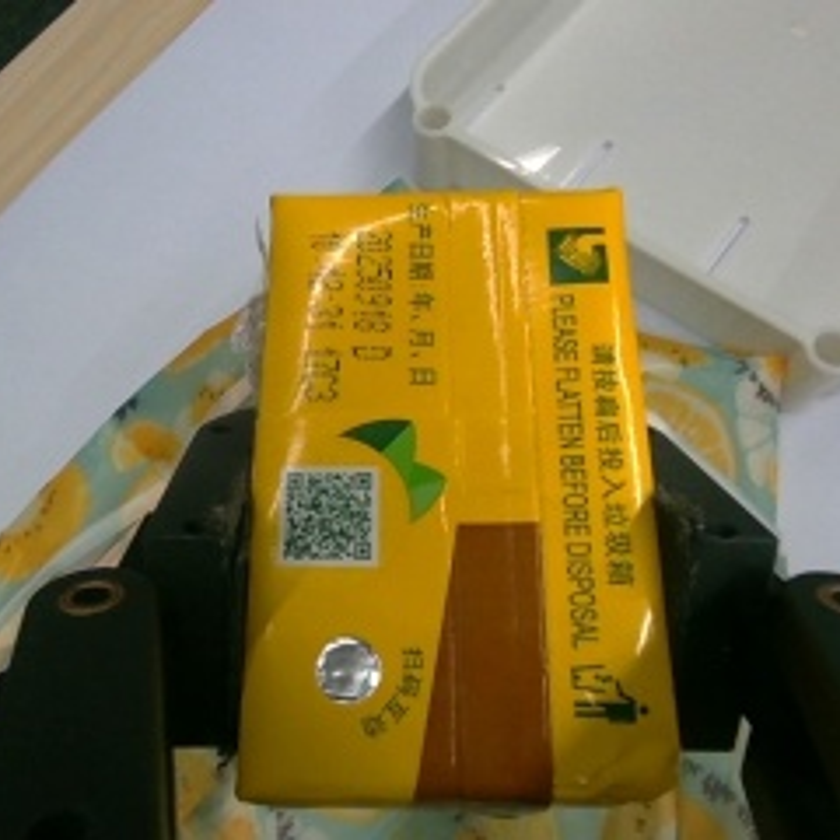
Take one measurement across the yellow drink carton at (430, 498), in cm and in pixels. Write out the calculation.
Real size ≈ 4.2 cm
Edges: (252, 501), (651, 495)
Apparent size = sqrt((651 - 252)^2 + (501 - 495)^2) = 399 px
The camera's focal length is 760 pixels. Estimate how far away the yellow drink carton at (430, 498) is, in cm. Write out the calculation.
Distance = focal length * real size / apparent size = 760 * 4.2 / 399 = 8.0 cm
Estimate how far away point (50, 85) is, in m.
0.391
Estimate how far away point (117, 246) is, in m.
0.326
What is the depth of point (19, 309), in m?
0.320
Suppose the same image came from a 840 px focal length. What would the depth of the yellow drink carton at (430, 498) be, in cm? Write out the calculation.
Distance = focal length * real size / apparent size = 840 * 4.2 / 399 = 8.8 cm
